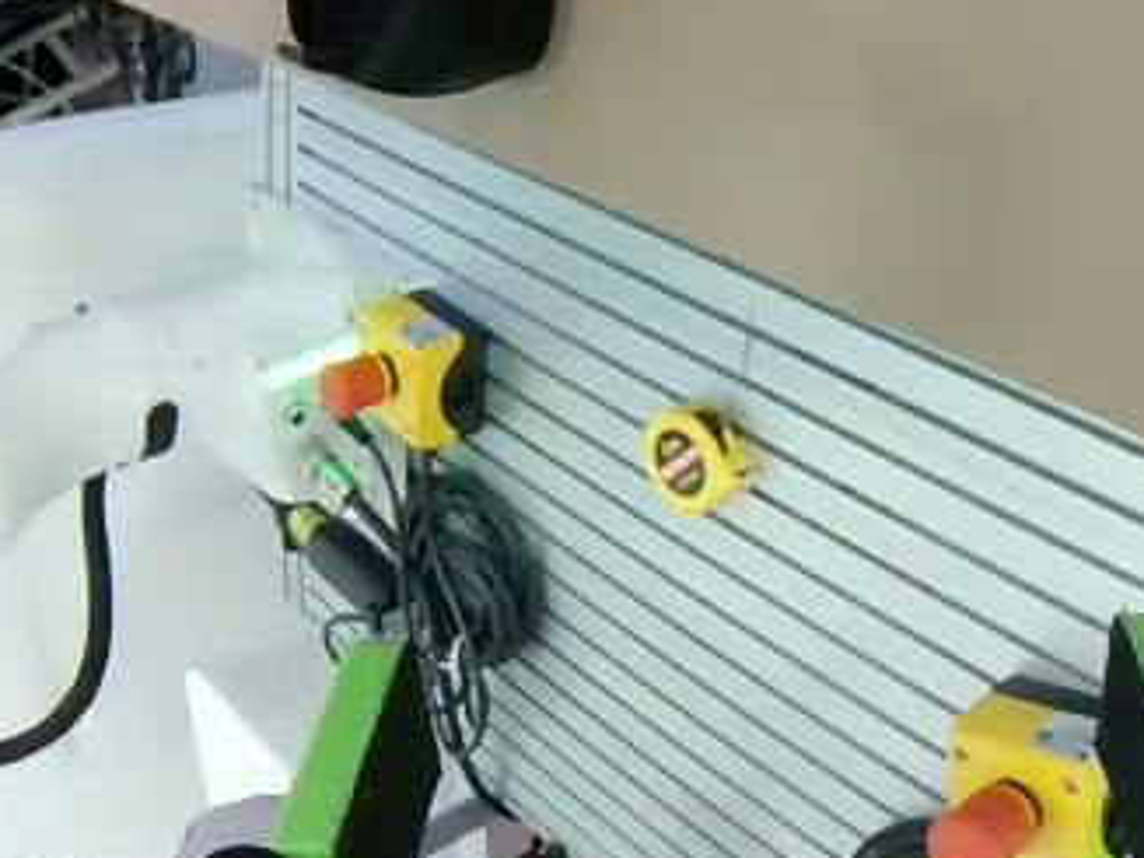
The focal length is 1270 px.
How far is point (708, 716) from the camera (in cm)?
76.8
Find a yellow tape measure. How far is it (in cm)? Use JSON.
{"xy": [694, 450], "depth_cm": 68.5}
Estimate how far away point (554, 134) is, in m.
0.52
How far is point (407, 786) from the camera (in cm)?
12.4
